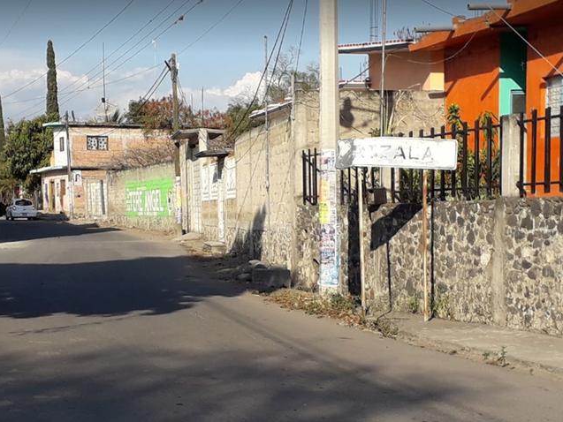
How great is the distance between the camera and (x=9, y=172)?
69792 millimetres

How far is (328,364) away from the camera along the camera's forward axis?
27.0 feet

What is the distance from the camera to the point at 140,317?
445 inches

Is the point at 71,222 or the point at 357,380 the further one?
the point at 71,222

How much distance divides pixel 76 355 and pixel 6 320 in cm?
307

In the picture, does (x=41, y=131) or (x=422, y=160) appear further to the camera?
(x=41, y=131)

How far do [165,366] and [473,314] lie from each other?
4800mm

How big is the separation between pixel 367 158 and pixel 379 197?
2.22 meters

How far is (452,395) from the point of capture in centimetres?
690

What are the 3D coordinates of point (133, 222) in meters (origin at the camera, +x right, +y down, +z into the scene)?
(-8.83, 0.71, 44.17)

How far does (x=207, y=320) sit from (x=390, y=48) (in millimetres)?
12386

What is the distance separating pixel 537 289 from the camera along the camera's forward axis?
31.1 ft

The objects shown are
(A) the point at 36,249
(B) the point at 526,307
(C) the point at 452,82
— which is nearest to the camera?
(B) the point at 526,307

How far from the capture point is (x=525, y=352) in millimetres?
8489

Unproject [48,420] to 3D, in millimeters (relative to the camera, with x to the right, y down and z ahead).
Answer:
(-1811, 1630, 5738)

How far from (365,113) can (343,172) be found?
6.50 feet

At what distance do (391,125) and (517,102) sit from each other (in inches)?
138

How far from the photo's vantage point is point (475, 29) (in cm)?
1725

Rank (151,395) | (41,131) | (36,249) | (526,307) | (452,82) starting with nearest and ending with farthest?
(151,395), (526,307), (452,82), (36,249), (41,131)

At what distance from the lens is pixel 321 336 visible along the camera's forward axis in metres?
10.0

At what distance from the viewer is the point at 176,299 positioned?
43.9 feet

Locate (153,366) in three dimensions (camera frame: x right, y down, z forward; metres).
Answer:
(-1.34, 1.64, 7.79)

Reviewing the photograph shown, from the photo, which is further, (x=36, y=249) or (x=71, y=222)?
(x=71, y=222)
